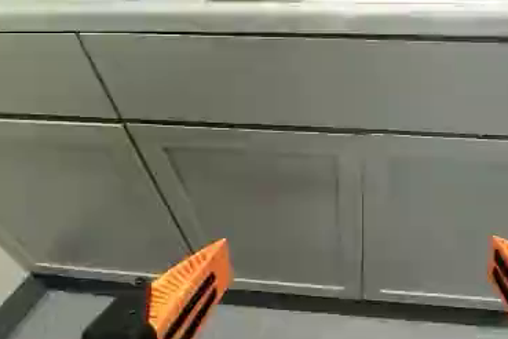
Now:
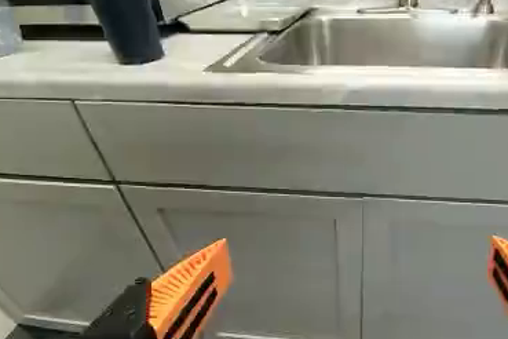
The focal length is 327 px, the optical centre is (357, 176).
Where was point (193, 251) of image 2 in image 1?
[199, 191]
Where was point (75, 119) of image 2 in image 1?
[79, 52]
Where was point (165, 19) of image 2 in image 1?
out of view
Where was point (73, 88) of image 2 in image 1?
[78, 19]
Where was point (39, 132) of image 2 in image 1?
[45, 68]
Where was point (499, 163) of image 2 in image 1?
[498, 94]
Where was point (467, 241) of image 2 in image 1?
[465, 178]
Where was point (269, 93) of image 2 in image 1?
[271, 21]
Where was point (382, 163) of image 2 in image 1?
[383, 96]
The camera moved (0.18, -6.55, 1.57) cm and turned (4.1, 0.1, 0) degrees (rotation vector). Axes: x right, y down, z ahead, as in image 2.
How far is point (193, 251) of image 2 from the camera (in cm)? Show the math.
Match in image 1: (199, 191)
Lens distortion: small
With the camera's turn undone = (199, 191) rotated by (-4.1, -0.1, 0) degrees = (197, 215)
Shift in y = 215 − 251 = -36 px
Pixels from centre = 215 − 176 = 39 px
Depth = (focal length × move down − pixels from centre × move ahead) ÷ shift = (327 × (-6.55) − 39 × 1.57) ÷ (-36) = (-2141.85 − 61.23) ÷ (-36) = -2203.08 ÷ (-36) = 61.2 cm
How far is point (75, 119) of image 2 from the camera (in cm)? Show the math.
Match in image 1: (79, 52)
Lens distortion: small
With the camera's turn undone = (79, 52) rotated by (-4.1, -0.1, 0) degrees = (85, 78)
Shift in y = 78 − 119 = -41 px
Pixels from centre = 78 − 176 = -98 px
Depth = (focal length × move down − pixels from centre × move ahead) ÷ shift = (327 × (-6.55) − (-98) × 1.57) ÷ (-41) = (-2141.85 − (-153.86)) ÷ (-41) = -1987.99 ÷ (-41) = 48.5 cm
